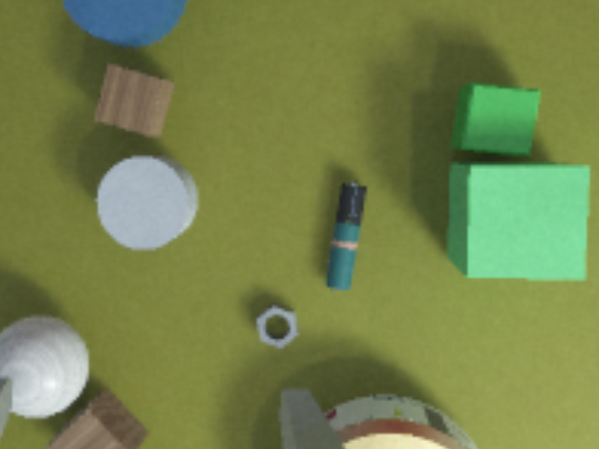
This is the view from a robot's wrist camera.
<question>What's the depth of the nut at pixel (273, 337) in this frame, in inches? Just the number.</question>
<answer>12.1</answer>
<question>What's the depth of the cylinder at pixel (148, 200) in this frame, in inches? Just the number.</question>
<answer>11.2</answer>
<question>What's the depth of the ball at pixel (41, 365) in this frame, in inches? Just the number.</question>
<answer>10.9</answer>
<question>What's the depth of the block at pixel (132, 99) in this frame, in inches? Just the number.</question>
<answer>11.0</answer>
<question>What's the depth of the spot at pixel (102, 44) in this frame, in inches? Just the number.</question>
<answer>11.8</answer>
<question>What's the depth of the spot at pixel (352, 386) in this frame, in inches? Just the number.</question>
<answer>12.5</answer>
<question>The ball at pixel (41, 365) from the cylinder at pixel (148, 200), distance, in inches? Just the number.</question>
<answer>3.1</answer>
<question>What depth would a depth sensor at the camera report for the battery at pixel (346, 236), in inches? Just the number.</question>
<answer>11.7</answer>
